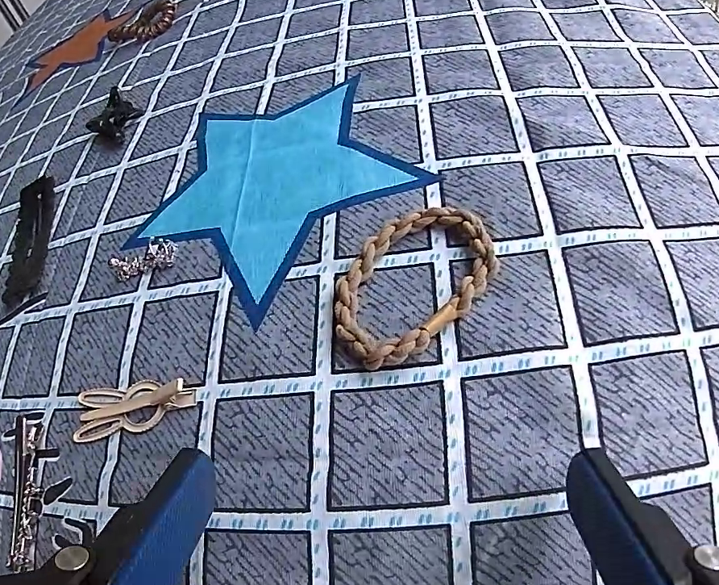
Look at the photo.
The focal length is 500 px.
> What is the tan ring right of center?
A braided hair tie.
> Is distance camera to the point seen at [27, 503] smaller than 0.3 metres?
Yes
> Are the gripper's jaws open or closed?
The gripper's jaws are open.
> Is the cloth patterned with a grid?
Yes, it is.
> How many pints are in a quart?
Two pints.
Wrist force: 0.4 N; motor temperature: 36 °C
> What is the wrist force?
The wrist force reads 0.4 N.
